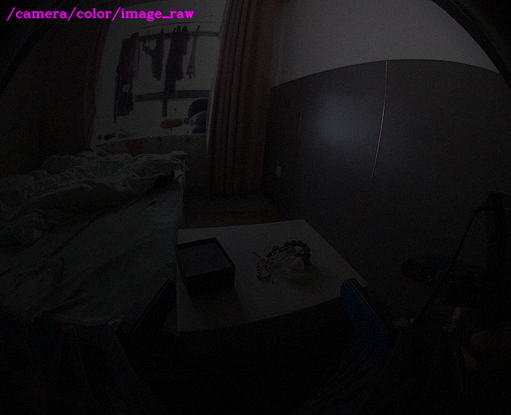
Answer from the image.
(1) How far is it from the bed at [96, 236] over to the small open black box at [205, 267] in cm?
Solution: 40.5
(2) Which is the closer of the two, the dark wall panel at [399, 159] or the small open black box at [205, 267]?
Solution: small open black box
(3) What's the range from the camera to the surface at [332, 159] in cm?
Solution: 100.8
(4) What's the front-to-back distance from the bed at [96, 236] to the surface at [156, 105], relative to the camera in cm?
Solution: 167.2
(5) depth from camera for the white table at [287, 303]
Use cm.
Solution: 36.8
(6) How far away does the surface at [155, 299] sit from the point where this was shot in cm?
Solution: 8.6
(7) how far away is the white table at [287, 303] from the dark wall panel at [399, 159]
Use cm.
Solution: 68.1
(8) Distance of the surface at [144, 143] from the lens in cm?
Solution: 158.3
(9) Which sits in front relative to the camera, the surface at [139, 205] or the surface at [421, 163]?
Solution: surface at [421, 163]
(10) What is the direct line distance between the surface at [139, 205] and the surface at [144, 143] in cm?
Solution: 128.7
